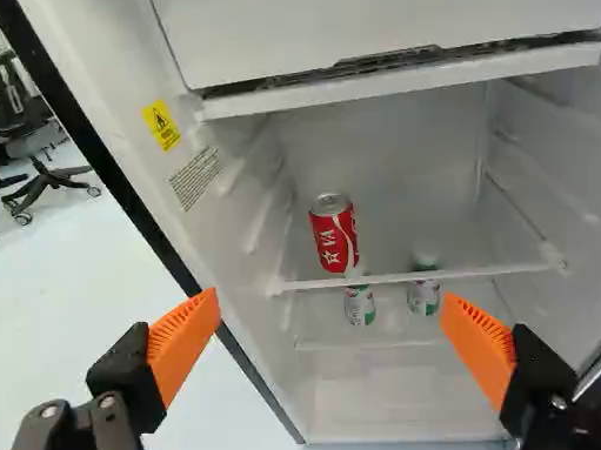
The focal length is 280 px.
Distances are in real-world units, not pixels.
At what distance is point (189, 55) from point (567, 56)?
0.30 meters

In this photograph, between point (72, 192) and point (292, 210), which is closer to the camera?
point (292, 210)

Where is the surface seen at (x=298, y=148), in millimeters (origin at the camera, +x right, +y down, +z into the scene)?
(-1, -149, 559)

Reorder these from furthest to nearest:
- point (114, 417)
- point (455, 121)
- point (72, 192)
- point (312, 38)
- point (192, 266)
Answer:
1. point (72, 192)
2. point (455, 121)
3. point (192, 266)
4. point (312, 38)
5. point (114, 417)

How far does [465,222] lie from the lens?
556mm

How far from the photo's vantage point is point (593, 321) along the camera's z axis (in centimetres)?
26.3

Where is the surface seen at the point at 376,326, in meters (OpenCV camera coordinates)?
(0.139, 0.183, 0.483)

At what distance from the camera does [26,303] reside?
3.772 feet

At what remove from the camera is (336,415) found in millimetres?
535

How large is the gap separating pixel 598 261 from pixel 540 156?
0.514 ft

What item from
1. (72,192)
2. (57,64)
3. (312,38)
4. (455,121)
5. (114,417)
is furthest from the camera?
(72,192)

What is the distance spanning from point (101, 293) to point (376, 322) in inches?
41.58

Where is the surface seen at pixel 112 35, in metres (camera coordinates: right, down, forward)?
(-0.120, -0.122, 0.196)

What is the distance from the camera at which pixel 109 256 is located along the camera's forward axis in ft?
4.23

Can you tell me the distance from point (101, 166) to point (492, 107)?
0.55m

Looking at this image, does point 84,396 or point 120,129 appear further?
point 84,396

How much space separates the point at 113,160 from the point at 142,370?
0.513 feet

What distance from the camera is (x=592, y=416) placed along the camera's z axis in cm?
8.5

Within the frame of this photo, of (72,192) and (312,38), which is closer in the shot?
(312,38)

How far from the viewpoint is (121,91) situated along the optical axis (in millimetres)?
201

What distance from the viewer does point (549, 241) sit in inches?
12.89

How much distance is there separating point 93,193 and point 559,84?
2.19 metres

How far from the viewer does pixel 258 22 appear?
8.32 inches
